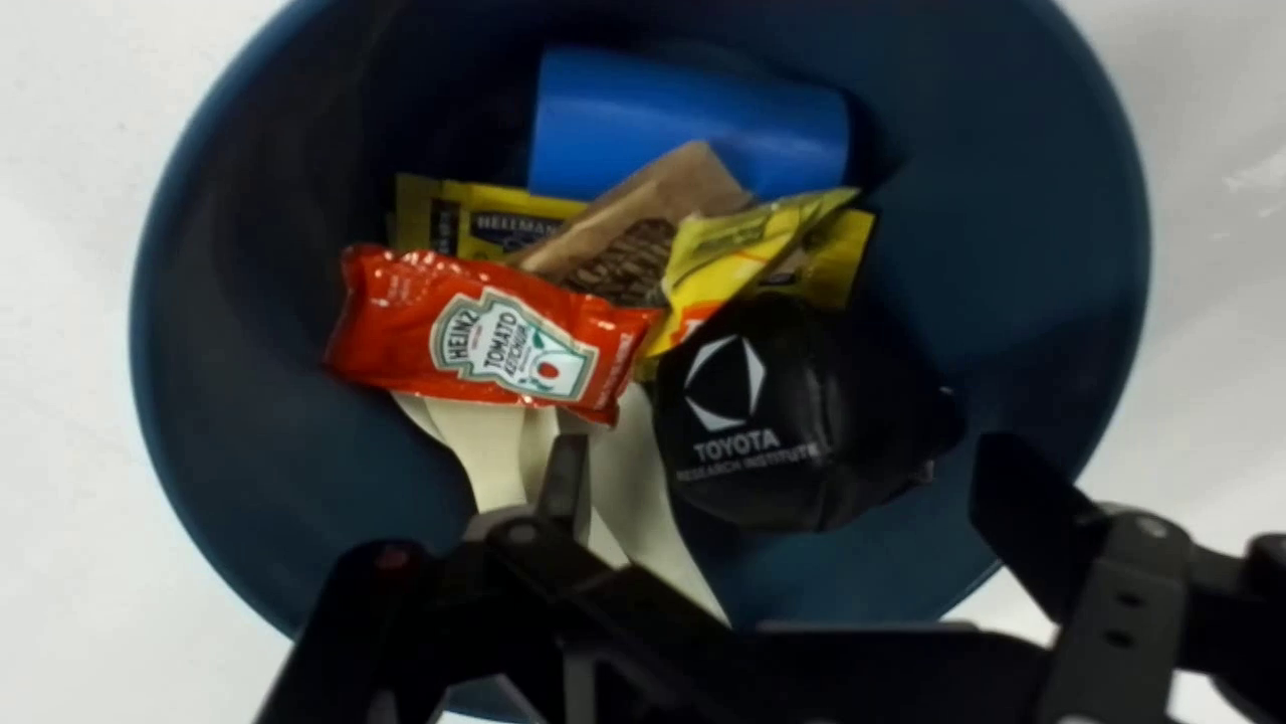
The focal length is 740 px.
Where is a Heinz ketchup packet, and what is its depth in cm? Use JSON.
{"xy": [457, 330], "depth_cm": 14.5}
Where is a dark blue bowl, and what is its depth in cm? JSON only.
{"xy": [377, 88], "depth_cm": 12.5}
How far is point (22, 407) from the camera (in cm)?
18.2
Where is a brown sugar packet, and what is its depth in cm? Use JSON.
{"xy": [605, 254], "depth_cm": 14.5}
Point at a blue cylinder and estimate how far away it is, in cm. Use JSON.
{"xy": [627, 107], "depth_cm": 13.4}
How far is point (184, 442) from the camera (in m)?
0.119
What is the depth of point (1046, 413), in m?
0.151
